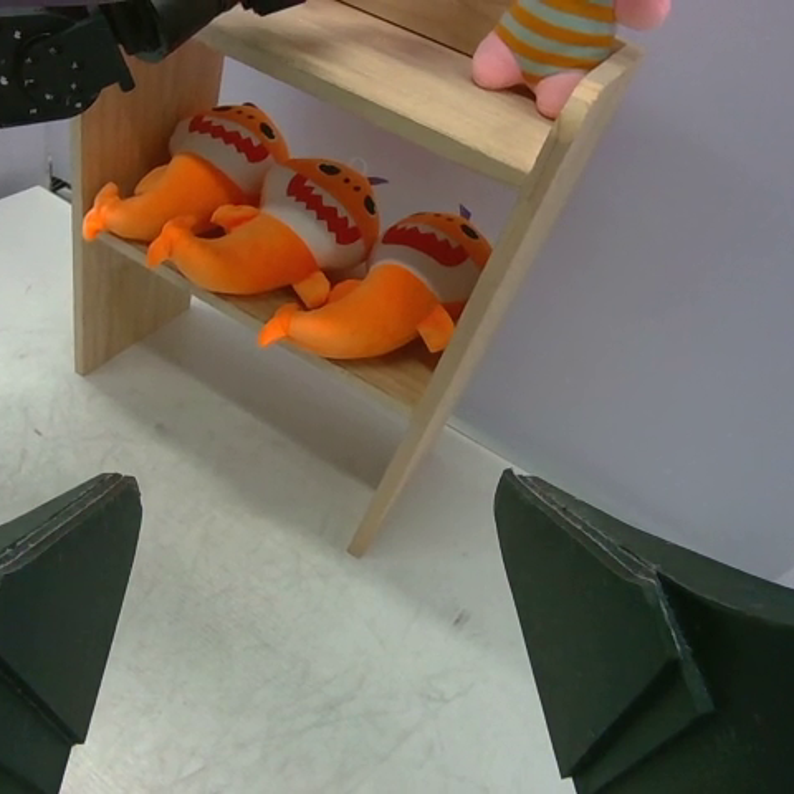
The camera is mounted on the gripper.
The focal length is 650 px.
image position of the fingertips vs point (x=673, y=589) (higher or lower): higher
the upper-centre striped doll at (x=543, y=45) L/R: right
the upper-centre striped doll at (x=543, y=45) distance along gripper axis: 40.9 centimeters
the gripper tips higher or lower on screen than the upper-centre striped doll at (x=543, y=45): lower
